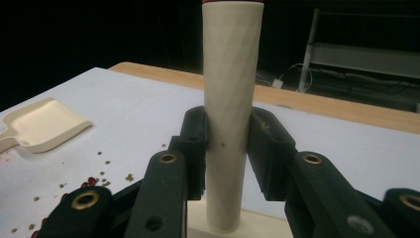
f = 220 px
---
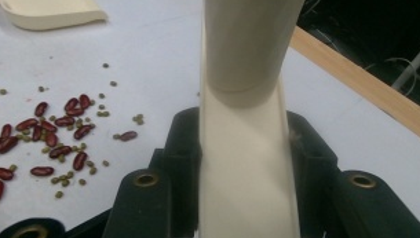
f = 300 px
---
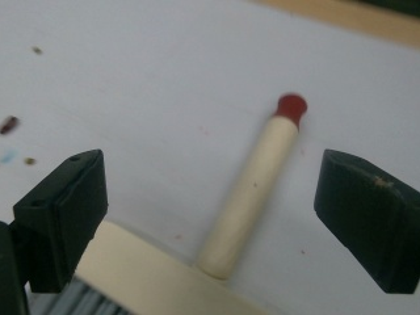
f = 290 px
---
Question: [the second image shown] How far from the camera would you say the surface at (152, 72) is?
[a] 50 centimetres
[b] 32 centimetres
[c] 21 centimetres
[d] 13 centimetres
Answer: [b] 32 centimetres

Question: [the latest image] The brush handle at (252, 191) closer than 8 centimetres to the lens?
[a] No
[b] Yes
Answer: [a] No

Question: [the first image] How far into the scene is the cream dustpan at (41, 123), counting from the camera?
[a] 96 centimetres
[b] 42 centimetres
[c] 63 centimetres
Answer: [b] 42 centimetres

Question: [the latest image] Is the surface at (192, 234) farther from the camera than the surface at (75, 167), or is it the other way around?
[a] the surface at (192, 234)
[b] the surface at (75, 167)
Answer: [a] the surface at (192, 234)

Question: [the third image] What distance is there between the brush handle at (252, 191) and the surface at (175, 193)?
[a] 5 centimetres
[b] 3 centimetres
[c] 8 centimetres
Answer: [a] 5 centimetres

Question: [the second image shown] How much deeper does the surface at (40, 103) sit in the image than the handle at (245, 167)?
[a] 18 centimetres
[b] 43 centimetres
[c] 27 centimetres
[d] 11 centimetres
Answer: [a] 18 centimetres

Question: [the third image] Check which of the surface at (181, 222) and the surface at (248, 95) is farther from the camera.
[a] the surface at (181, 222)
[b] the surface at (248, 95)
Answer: [b] the surface at (248, 95)

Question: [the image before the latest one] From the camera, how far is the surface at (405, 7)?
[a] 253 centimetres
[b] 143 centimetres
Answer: [b] 143 centimetres

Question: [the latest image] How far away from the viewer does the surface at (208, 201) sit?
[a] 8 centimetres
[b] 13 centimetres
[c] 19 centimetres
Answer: [c] 19 centimetres

